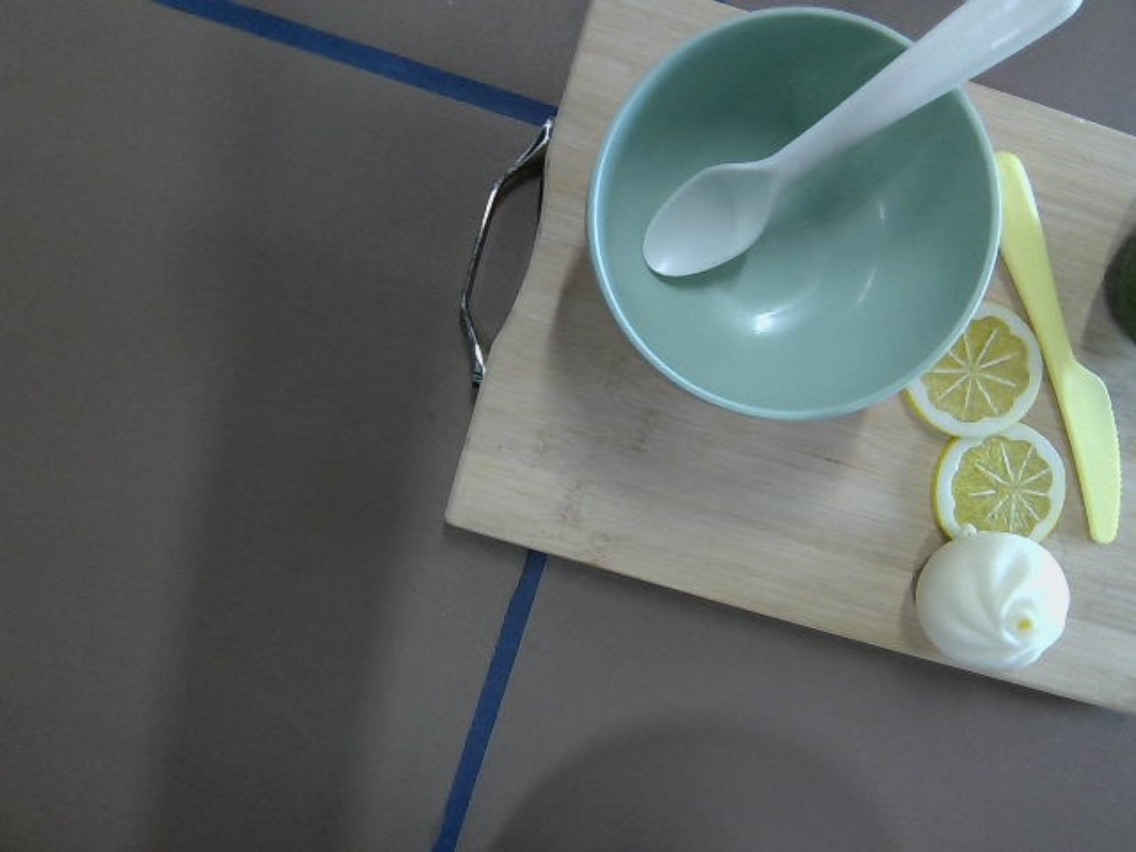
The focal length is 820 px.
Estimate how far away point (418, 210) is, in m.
0.348
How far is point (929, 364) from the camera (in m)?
0.275
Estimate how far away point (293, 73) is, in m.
0.343
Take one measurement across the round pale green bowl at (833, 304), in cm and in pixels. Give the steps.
Real span: about 13.5 cm
Edges: (650, 71), (936, 358)
Apparent span = sqrt((936 - 650)^2 + (358 - 71)^2) = 405 px
